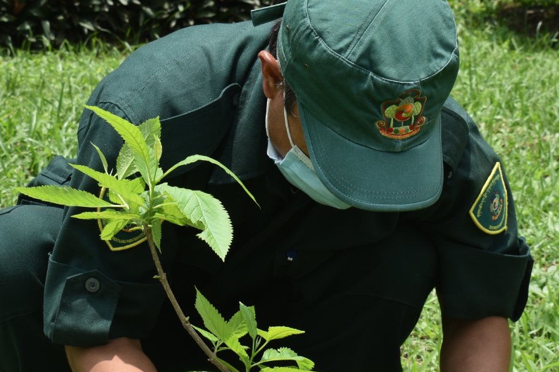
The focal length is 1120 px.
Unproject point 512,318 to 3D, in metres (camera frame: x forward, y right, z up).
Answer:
(1.96, 0.41, -0.23)

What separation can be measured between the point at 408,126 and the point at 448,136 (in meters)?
0.32

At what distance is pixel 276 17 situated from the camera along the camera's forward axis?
1920 millimetres

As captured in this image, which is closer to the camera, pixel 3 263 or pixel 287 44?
pixel 287 44

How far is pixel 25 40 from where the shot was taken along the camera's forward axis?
530cm

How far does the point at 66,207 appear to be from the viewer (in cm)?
185

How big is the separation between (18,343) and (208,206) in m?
0.74

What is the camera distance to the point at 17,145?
3716mm

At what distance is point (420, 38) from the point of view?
1.50m

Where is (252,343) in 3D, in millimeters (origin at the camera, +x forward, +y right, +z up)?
(1432, -34, -204)

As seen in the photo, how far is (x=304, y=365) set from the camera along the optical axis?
4.66ft

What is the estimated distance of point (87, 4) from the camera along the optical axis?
5536 mm

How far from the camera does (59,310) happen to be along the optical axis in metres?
1.64

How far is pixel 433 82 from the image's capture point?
4.92ft

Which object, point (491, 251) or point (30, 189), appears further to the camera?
point (491, 251)

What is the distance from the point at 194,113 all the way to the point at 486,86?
2800mm

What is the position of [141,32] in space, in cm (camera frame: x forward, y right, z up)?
(569, -70, 77)

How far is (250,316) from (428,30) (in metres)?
0.45

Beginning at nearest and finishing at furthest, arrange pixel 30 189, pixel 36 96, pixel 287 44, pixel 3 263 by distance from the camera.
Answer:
pixel 30 189, pixel 287 44, pixel 3 263, pixel 36 96

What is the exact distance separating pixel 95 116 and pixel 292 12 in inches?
17.0

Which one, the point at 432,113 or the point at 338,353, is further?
the point at 338,353

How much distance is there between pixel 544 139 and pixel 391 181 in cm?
250

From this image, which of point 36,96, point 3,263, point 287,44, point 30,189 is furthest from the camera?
point 36,96
